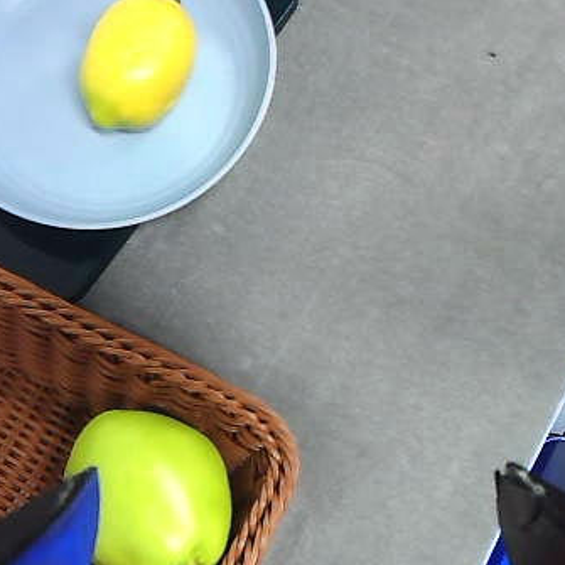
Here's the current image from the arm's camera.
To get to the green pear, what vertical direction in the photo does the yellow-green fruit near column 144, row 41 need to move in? down
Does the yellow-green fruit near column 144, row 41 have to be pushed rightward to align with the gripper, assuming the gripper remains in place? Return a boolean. True
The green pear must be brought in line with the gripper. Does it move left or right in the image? right
